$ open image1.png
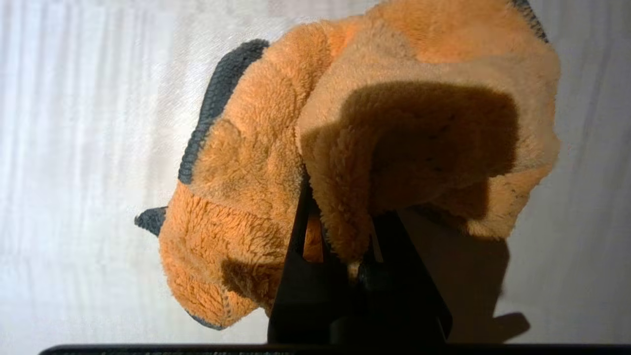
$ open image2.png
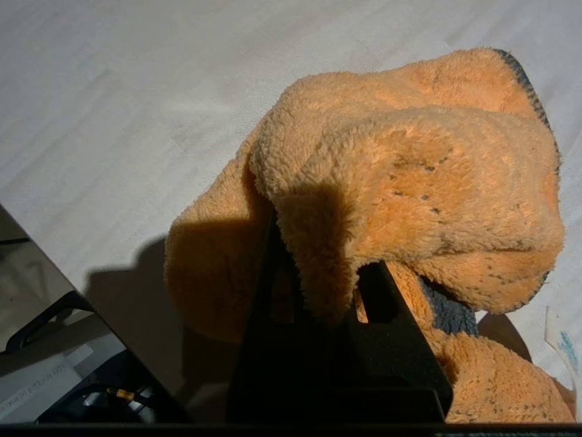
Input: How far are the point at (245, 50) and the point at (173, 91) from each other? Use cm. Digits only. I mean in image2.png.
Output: 3.9
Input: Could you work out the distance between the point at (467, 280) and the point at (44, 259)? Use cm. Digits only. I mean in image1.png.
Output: 22.6
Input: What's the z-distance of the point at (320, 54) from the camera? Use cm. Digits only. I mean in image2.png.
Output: 18.7
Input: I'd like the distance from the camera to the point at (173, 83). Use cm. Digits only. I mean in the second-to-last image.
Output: 16.0
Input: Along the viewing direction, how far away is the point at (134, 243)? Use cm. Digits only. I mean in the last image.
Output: 16.4
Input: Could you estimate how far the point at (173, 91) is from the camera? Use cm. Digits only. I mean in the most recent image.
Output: 17.6
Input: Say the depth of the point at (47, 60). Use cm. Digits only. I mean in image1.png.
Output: 16.2
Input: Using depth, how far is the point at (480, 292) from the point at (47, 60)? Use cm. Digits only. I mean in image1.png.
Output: 25.2
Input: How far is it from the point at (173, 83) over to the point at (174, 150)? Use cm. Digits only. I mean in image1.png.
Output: 3.3
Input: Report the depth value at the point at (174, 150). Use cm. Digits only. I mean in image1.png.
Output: 16.4
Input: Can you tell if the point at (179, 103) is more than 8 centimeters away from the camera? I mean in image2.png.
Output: yes
